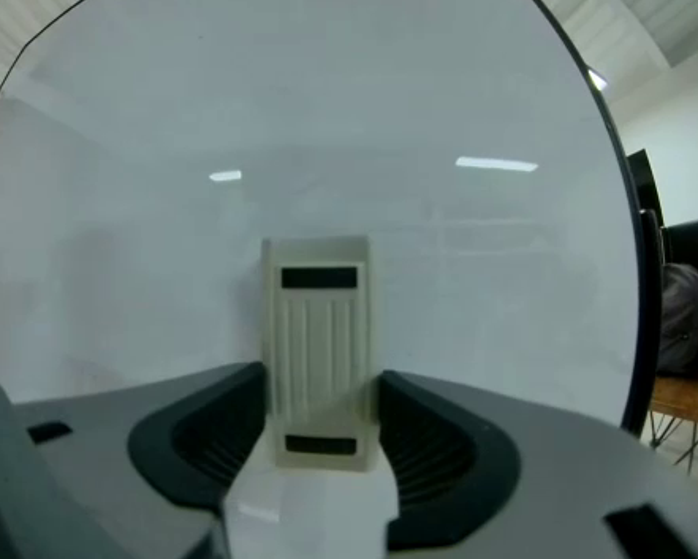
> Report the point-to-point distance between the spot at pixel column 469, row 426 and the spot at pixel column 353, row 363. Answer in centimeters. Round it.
approximately 5 centimeters
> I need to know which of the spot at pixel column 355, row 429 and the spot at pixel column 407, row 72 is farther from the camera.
the spot at pixel column 407, row 72
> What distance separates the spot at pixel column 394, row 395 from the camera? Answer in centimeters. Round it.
approximately 9 centimeters
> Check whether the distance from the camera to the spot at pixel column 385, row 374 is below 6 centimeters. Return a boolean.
false
